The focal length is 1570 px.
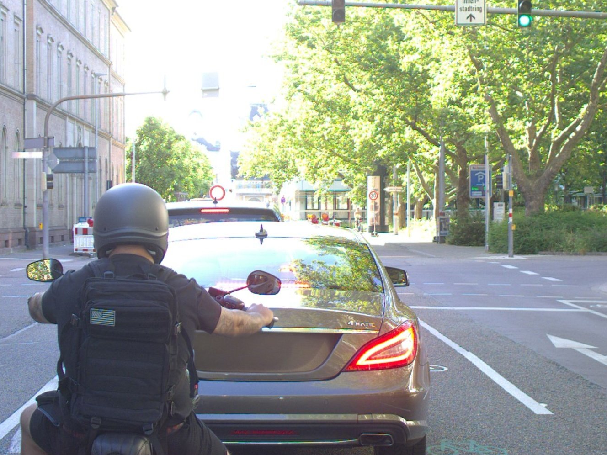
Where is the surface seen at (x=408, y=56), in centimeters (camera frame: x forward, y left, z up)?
(6928, -464, 749)

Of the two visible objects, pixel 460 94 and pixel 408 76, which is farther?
pixel 408 76

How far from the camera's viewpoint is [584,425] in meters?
11.2

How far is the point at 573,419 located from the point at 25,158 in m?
47.6

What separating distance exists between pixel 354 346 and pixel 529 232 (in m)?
48.3

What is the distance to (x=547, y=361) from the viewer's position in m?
16.1

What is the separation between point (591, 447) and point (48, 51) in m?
52.4

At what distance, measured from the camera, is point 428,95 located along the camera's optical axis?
69946mm

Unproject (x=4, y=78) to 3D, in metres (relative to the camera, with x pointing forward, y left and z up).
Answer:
(52.37, 10.04, 4.96)

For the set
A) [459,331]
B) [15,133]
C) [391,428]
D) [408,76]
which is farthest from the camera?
[408,76]

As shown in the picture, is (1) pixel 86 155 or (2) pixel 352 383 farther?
(1) pixel 86 155

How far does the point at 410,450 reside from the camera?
828 cm

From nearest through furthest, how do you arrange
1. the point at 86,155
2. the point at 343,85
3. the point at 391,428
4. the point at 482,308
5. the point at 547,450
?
1. the point at 391,428
2. the point at 547,450
3. the point at 482,308
4. the point at 86,155
5. the point at 343,85

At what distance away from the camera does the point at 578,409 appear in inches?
480

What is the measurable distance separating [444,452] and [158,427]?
201 inches

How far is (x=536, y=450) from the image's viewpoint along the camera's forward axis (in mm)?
10115

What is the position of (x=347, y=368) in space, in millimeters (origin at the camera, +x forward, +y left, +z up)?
(7949, -224, -712)

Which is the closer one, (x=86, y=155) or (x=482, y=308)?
(x=482, y=308)

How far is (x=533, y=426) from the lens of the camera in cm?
1112

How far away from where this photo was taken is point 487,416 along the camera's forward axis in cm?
1169

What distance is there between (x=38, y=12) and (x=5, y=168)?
9.15 m

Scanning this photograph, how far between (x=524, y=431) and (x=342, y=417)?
3.35 metres

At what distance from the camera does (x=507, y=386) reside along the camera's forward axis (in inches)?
543
